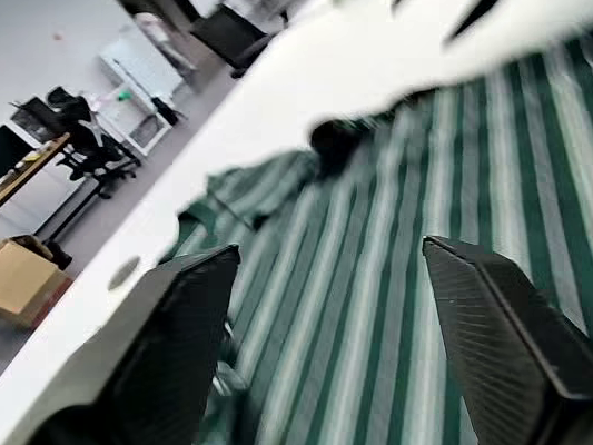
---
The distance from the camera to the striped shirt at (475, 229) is 8 in.
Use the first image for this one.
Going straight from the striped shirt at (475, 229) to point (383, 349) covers 4 in.
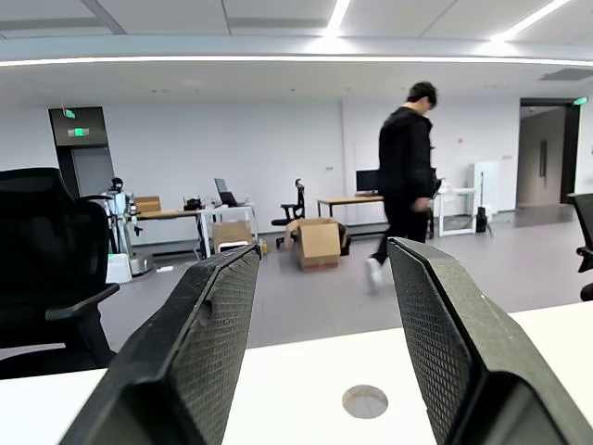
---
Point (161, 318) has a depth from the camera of 2 in.
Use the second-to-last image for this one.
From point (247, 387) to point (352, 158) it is 9 in.
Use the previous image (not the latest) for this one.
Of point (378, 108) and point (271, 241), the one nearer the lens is point (271, 241).
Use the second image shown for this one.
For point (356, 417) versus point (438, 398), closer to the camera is point (438, 398).
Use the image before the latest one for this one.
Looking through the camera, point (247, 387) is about 9 in away.
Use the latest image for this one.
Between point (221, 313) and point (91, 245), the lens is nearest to point (221, 313).
